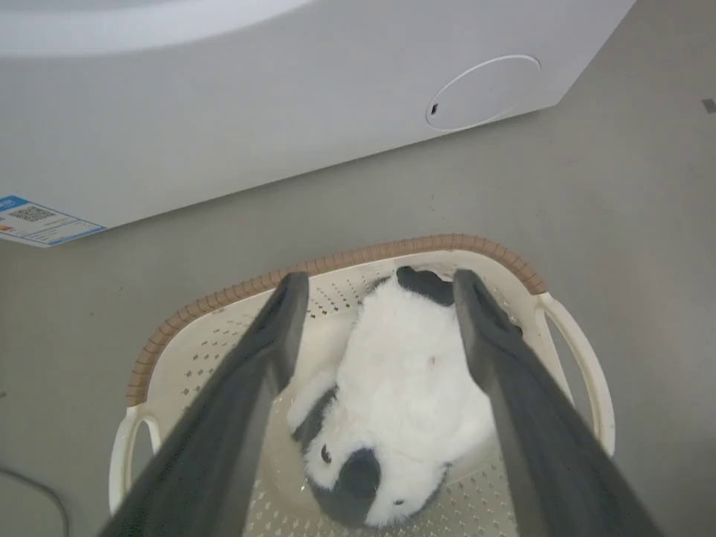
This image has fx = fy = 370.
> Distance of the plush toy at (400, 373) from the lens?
Approximately 27.1 centimetres.
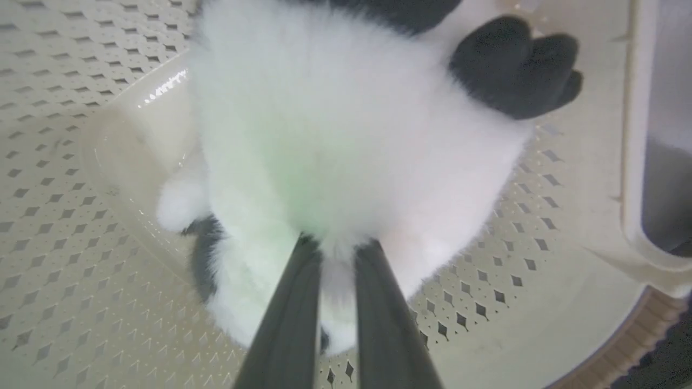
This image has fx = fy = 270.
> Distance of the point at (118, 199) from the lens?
Approximately 20.6 centimetres.
